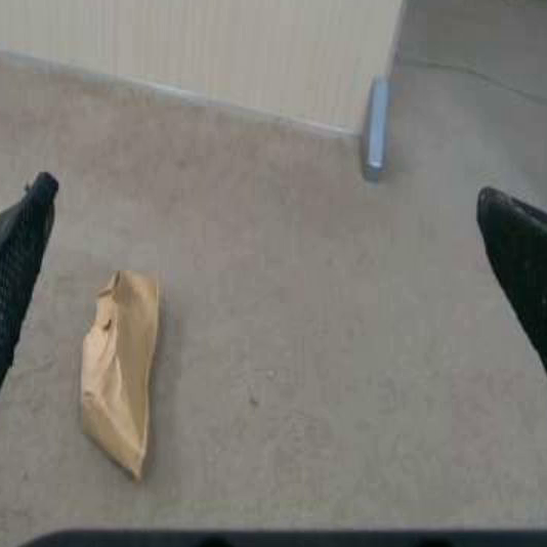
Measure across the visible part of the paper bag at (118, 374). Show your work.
True span ≈ 7.7 cm
Endpoints: (81, 371), (152, 377)
Span in pixels = √((152 - 81)² + (377 - 371)²) = 71 px
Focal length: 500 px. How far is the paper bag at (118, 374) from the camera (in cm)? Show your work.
Distance from the camera = focal length · true span / span in pixels = 500 · 7.7 / 71 = 54.2 cm
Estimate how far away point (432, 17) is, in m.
1.961
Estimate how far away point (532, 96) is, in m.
1.522
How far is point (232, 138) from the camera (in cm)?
101.4
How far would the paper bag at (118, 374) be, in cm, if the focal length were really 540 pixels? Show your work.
Distance from the camera = focal length · true span / span in pixels = 540 · 7.7 / 71 = 58.6 cm
